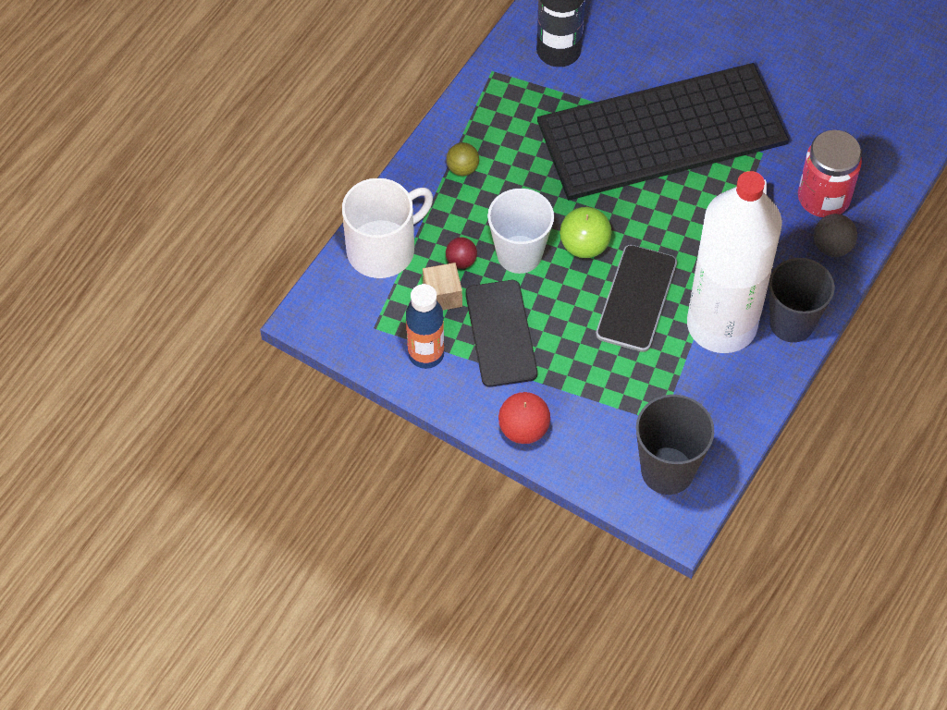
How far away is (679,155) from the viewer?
105.95 inches

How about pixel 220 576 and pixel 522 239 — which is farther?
pixel 220 576

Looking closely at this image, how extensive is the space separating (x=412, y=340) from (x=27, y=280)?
123.5 cm

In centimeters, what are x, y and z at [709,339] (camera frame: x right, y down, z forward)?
(28.8, -1.9, 255.0)

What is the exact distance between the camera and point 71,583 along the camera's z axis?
10.717ft

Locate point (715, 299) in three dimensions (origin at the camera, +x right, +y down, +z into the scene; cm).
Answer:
(28.6, -6.5, 246.9)

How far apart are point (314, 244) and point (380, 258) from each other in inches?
39.49

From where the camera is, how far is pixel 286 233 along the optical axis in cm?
358.0

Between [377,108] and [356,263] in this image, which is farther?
[377,108]

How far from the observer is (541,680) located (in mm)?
3188

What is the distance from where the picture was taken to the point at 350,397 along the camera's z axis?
3425mm

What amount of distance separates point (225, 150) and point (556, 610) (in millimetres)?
1033

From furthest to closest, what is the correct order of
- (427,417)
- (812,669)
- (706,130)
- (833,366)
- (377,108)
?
(377,108) → (833,366) → (812,669) → (706,130) → (427,417)

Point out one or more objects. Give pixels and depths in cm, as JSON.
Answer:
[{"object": "cup", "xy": [520, 228], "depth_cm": 263.7}, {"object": "block", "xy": [445, 285], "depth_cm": 256.9}]

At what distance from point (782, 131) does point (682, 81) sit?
149 mm

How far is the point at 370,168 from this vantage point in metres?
3.645

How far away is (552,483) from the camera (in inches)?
97.78

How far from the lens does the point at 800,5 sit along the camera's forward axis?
283.1cm
